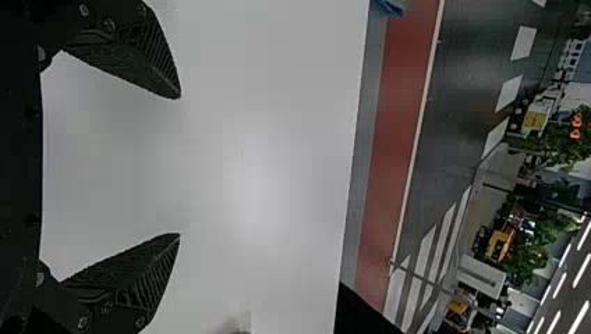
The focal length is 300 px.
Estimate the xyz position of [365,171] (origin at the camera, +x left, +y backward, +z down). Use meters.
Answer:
(-0.548, -2.360, 0.048)

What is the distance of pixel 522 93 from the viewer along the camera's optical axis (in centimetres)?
735.4

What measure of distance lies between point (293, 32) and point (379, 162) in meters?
2.297

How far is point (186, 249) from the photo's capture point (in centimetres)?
29.8

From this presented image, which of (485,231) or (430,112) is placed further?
(485,231)

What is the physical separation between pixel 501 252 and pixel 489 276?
5.253 feet

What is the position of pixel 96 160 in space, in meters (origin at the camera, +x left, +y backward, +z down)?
(0.143, -0.216, -0.004)

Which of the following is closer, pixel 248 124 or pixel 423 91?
pixel 248 124

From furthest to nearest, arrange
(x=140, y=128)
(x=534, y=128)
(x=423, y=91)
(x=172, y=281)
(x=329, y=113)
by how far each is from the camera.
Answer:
(x=534, y=128) → (x=423, y=91) → (x=329, y=113) → (x=172, y=281) → (x=140, y=128)

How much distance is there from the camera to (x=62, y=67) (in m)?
0.186

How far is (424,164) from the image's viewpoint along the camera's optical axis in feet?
11.077

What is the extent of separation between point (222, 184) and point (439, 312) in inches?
331.24

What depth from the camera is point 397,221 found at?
3.304m

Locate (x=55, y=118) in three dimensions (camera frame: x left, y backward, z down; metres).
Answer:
(0.154, -0.191, -0.030)

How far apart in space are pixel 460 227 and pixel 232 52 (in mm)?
6930

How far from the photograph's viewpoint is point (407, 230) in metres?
3.633

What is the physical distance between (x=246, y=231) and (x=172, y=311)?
4.32 inches

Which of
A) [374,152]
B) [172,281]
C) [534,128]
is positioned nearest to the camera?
[172,281]

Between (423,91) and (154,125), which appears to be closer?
(154,125)

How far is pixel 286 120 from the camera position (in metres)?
0.347

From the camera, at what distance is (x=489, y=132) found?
5757 millimetres

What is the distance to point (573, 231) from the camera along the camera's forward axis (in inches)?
333.70

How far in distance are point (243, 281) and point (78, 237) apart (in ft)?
0.669
